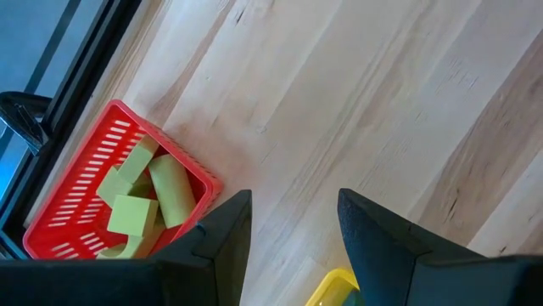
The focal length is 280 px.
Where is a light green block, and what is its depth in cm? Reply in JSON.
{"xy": [166, 169], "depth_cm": 23.7}
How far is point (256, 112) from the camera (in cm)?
24.2
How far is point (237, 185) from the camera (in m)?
0.245
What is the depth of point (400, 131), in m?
0.211
